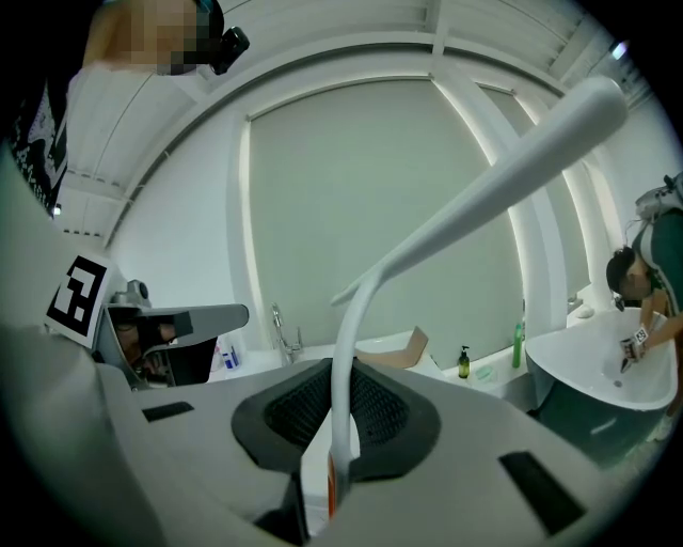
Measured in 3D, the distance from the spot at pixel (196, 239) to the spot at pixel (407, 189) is 1228 millimeters.
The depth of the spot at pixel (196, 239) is 751 millimeters.
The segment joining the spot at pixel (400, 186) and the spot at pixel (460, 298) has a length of 664 millimeters.
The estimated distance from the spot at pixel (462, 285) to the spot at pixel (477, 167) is 736 millimeters.
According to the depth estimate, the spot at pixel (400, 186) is 772 millimeters from the camera.
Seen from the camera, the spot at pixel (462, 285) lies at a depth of 712 millimeters.
